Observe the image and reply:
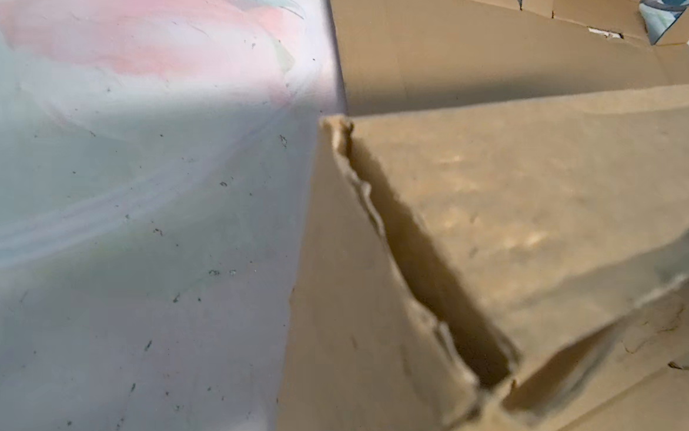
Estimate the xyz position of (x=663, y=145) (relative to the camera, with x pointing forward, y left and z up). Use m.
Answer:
(0.095, -0.075, 0.015)

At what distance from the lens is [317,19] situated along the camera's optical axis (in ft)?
0.979

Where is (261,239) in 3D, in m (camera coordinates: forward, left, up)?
(0.217, 0.046, -0.013)

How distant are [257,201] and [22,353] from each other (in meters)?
0.122

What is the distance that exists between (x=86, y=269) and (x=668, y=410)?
1.199ft

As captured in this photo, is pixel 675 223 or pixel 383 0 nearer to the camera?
pixel 675 223

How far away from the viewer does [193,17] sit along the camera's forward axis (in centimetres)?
26.0

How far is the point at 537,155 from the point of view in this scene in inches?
3.10

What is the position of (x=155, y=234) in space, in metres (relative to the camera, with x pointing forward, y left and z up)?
(0.199, 0.096, -0.009)

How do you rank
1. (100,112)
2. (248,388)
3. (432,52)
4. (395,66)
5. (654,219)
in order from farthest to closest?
1. (432,52)
2. (395,66)
3. (100,112)
4. (248,388)
5. (654,219)

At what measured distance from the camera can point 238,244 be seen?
0.695ft

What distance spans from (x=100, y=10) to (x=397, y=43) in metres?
0.206

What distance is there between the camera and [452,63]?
0.334 metres

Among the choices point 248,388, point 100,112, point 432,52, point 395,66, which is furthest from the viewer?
point 432,52

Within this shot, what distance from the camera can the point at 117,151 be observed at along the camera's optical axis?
0.683 ft

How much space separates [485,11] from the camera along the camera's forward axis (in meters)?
0.383

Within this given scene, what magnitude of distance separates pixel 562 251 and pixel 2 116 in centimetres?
25.0

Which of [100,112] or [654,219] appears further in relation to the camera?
[100,112]

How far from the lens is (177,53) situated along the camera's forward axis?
0.244m

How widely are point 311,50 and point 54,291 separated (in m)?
0.208

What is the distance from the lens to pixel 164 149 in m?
0.218

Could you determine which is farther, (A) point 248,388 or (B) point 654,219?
(A) point 248,388

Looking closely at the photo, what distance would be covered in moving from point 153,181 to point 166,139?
1.04 inches
